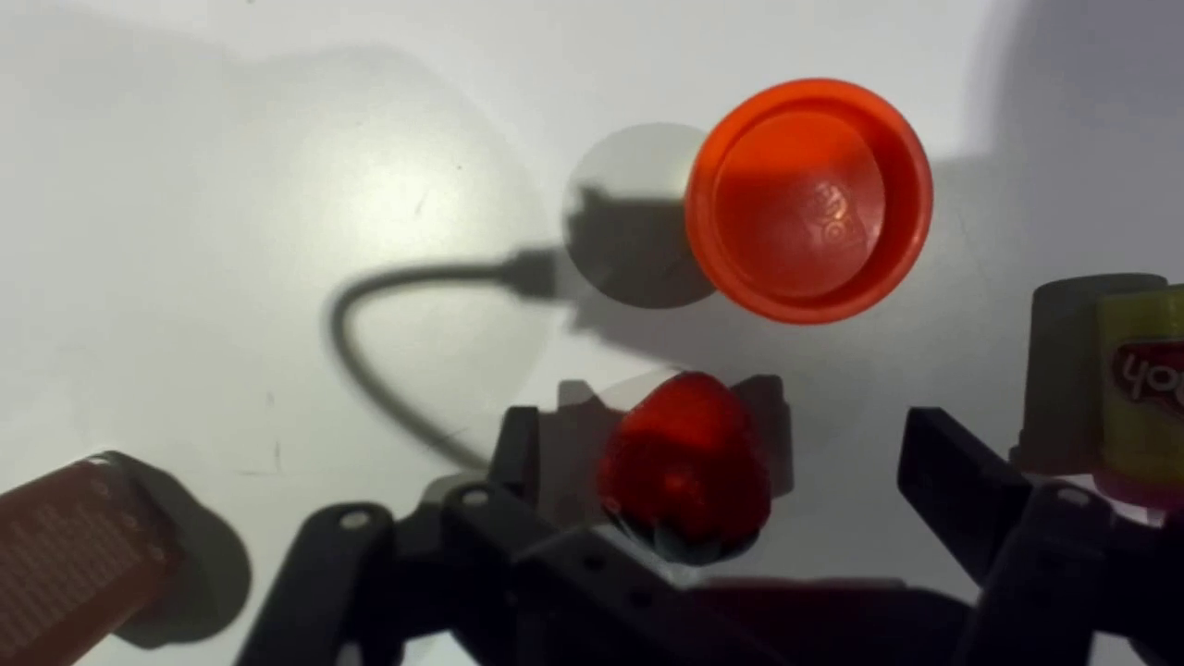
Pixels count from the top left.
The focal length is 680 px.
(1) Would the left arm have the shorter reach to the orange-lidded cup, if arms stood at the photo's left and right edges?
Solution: no
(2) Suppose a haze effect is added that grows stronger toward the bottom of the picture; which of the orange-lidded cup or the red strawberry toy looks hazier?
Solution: the red strawberry toy
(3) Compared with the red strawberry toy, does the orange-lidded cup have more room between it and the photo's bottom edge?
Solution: yes
